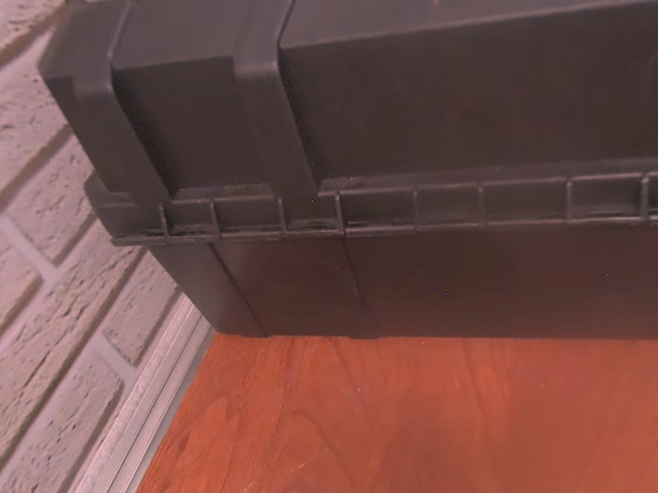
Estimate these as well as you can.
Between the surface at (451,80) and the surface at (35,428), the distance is 302 mm.
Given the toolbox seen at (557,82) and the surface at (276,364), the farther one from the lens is the surface at (276,364).
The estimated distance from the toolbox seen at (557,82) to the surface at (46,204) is 294 mm.
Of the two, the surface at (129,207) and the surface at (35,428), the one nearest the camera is the surface at (129,207).
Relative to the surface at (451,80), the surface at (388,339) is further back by 125 mm.
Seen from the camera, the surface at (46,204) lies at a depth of 337 mm.
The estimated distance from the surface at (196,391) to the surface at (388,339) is 120 mm.
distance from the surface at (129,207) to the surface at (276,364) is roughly 119 mm
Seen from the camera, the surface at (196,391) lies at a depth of 324 mm.
